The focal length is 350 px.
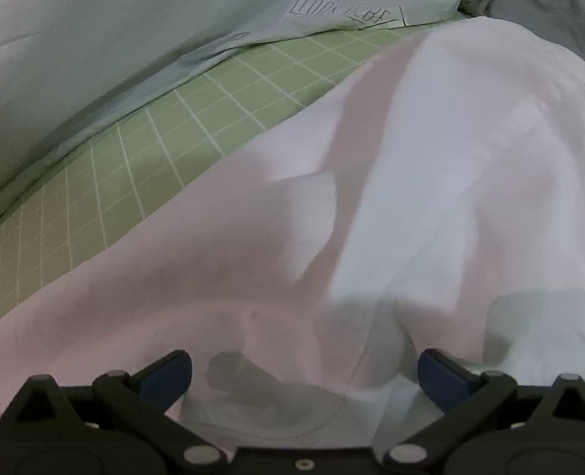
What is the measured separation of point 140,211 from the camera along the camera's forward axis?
24.6 cm

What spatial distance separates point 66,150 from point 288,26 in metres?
0.30

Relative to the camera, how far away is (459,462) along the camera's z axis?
0.04 meters

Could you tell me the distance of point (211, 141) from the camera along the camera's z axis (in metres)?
0.27

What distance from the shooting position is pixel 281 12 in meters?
0.35

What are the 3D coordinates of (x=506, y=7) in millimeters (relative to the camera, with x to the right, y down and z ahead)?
(238, -269, 280)

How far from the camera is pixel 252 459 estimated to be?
0.05 meters

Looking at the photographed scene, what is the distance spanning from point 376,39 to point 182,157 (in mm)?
219

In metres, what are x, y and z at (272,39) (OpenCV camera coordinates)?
(-0.024, -0.221, 0.346)

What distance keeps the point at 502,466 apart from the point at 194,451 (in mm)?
54

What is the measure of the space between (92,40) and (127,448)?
0.41 m

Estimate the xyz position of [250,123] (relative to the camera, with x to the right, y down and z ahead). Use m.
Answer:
(-0.034, -0.090, 0.265)

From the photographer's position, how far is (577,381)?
6.3 centimetres

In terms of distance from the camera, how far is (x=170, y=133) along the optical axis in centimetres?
29.3

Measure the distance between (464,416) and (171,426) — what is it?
0.203ft

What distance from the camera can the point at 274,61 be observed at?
31.8 centimetres

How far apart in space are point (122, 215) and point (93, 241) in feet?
0.11

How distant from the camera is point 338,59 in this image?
292mm
